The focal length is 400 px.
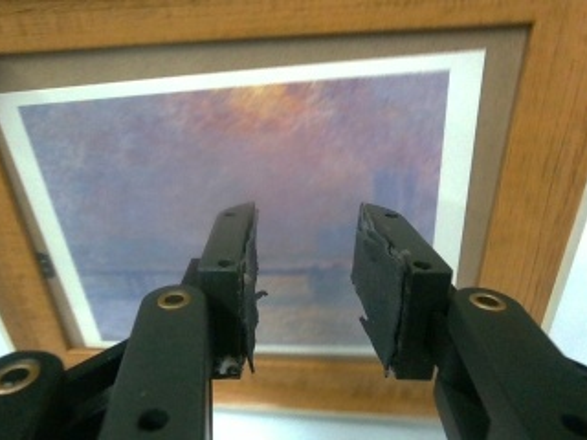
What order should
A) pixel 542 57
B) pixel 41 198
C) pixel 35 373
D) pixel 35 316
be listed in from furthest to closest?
pixel 35 316 → pixel 41 198 → pixel 542 57 → pixel 35 373

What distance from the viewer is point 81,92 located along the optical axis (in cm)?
11.5

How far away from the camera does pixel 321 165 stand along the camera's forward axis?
128 mm

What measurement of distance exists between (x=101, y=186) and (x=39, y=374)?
9.9 centimetres

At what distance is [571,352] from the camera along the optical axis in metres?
0.22

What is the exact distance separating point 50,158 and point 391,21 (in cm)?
11.7

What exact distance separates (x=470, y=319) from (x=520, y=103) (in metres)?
0.09

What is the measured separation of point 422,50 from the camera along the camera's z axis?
0.330 feet

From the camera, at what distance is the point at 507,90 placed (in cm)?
13.1

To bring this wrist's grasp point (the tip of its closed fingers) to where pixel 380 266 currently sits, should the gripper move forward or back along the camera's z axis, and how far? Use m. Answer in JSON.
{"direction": "back", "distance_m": 0.025}

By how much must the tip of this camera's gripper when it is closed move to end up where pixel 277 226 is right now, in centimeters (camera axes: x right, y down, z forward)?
(-0.7, -0.4, 3.4)

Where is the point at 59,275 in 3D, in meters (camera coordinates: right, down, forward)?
(-0.101, 0.024, 0.164)

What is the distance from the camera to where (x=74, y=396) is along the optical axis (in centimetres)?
5.9

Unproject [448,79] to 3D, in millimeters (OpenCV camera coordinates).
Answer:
(45, -41, 118)

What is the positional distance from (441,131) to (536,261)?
5.5 cm

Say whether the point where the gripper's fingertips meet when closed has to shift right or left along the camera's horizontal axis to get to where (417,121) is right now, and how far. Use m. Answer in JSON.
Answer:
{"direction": "right", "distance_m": 0.034}

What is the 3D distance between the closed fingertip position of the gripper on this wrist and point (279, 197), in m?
0.03

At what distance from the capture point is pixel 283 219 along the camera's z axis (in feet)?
0.47

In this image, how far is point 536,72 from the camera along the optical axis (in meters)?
0.12

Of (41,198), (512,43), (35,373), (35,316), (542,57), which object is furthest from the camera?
(35,316)

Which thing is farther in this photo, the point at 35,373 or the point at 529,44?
the point at 529,44

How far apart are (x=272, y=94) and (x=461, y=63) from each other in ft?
0.16

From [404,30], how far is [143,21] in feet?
0.21

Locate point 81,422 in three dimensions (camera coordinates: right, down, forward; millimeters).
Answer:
(-33, 31, 59)

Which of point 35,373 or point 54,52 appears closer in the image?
point 35,373

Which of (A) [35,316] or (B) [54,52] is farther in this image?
(A) [35,316]

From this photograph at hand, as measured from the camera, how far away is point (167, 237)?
0.15 meters
